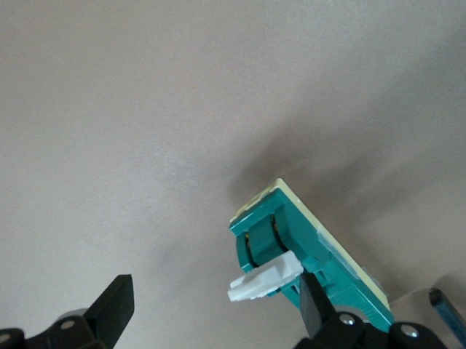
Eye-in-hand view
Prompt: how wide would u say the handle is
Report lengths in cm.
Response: About 1.4cm.

